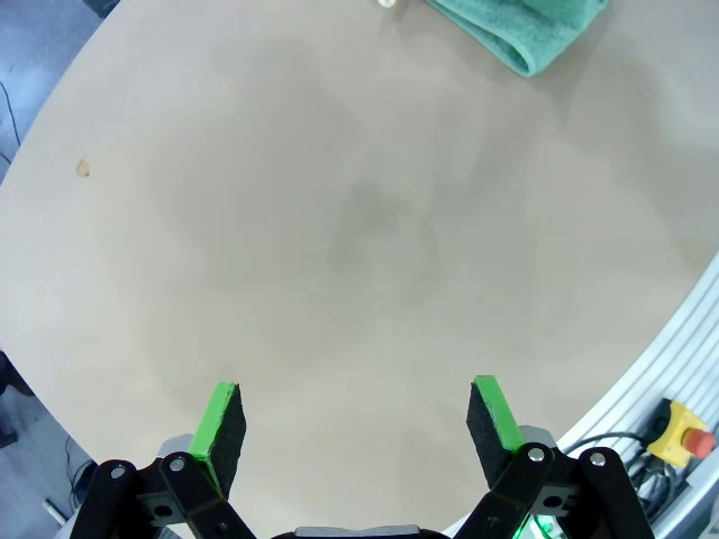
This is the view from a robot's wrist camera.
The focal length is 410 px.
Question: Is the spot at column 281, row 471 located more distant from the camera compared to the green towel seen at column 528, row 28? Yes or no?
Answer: yes

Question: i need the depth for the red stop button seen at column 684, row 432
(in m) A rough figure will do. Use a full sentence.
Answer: Measured from the camera, the red stop button seen at column 684, row 432 is 0.40 m away.

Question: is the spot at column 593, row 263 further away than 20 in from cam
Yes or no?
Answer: no

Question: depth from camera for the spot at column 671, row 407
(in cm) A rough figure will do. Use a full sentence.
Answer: The range from the camera to the spot at column 671, row 407 is 43 cm.

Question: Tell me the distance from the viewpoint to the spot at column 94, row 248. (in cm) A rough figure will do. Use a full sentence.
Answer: The spot at column 94, row 248 has a depth from the camera of 32 cm.

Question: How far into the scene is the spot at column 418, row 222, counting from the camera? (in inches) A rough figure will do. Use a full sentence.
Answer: The spot at column 418, row 222 sits 12 in from the camera.

